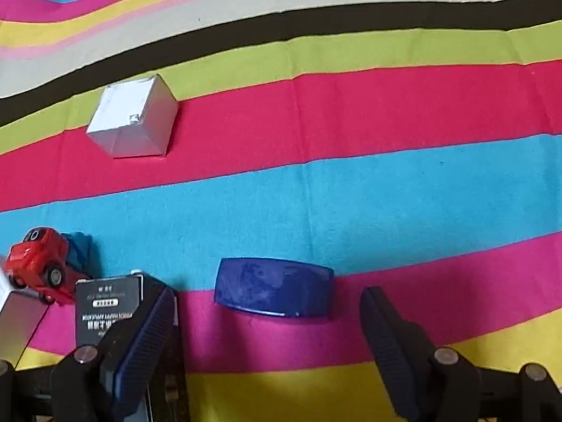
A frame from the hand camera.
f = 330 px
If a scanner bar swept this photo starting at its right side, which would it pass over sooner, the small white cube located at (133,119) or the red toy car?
the small white cube
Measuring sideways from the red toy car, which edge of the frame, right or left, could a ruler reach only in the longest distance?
right
